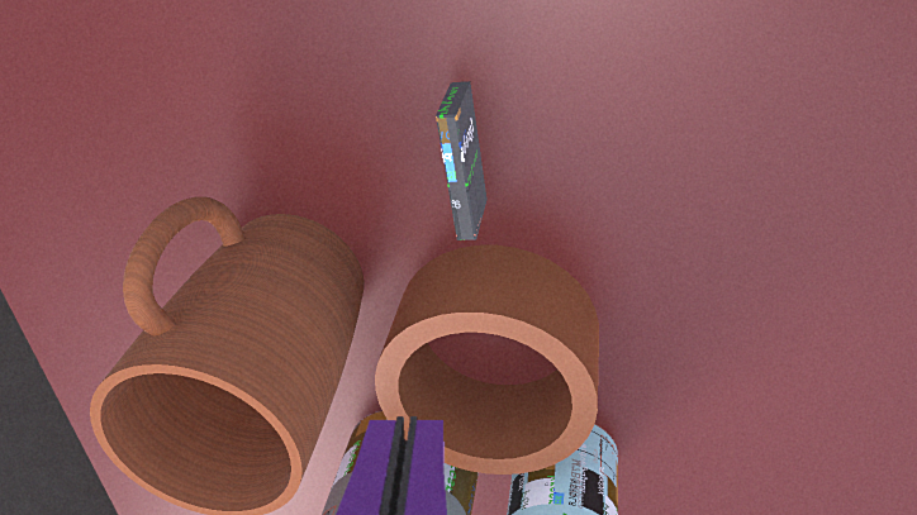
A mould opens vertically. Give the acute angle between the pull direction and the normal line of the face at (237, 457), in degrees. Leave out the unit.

89

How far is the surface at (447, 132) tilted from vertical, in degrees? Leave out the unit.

89

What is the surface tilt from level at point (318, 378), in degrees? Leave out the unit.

89

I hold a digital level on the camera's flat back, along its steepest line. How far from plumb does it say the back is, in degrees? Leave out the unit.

53

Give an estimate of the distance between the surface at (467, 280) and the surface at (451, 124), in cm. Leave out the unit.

7.5

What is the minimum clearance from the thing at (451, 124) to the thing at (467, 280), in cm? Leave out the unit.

2.4

